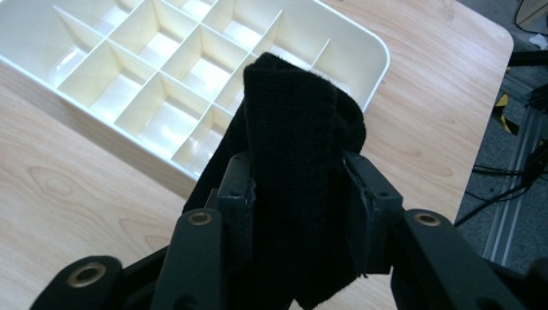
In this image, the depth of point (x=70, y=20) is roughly 25.8cm.
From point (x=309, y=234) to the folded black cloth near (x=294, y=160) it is 2.3cm.
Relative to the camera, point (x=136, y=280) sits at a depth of 6.2cm.
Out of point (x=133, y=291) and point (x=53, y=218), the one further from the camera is point (x=53, y=218).
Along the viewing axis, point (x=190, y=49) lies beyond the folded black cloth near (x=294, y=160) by 20.7cm.
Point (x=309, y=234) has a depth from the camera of 8.1cm.
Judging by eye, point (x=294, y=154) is 7.4cm from the camera.
